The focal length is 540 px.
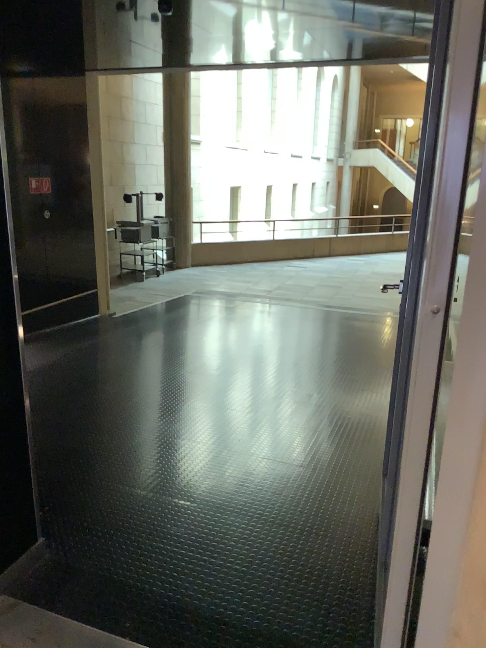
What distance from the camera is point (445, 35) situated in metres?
1.56

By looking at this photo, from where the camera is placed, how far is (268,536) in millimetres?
2414

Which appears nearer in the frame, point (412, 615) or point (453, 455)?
point (453, 455)

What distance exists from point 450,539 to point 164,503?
175cm

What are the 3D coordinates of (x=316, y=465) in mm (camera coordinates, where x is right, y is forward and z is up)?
(417, 3096, -827)

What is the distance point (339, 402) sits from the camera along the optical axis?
402 centimetres

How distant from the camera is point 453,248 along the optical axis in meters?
1.08

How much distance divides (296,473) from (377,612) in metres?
1.54

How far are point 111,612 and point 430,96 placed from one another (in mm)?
2061

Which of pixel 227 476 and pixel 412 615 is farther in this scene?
pixel 227 476

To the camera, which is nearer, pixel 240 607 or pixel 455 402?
pixel 455 402

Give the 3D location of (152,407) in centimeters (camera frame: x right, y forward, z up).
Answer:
(-66, 384, -61)

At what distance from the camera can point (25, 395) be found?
6.62 feet

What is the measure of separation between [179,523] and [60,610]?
0.65 meters

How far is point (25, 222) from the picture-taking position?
195cm

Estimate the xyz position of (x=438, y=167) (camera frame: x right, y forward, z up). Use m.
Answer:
(0.51, 1.42, 0.41)

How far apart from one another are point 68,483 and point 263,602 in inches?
48.1

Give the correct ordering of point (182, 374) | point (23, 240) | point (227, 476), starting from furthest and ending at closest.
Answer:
point (182, 374)
point (227, 476)
point (23, 240)

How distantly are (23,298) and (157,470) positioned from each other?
138 cm

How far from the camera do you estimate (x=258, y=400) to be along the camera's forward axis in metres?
4.05

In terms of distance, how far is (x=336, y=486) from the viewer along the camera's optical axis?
9.42ft

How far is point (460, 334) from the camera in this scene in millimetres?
1061

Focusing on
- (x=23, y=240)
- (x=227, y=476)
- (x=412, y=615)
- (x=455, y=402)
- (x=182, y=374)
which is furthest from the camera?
(x=182, y=374)
